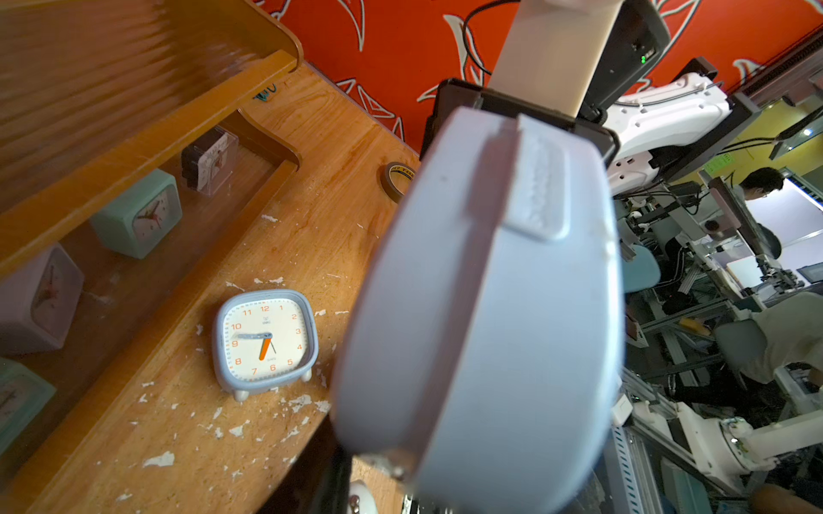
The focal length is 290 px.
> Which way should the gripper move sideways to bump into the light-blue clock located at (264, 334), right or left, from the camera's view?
left
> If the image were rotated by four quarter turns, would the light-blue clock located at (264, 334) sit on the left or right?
left
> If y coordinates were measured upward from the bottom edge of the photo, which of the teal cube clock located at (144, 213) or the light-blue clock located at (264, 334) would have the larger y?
the teal cube clock
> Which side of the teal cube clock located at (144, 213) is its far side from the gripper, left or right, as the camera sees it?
left
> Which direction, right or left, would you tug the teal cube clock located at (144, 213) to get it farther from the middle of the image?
left
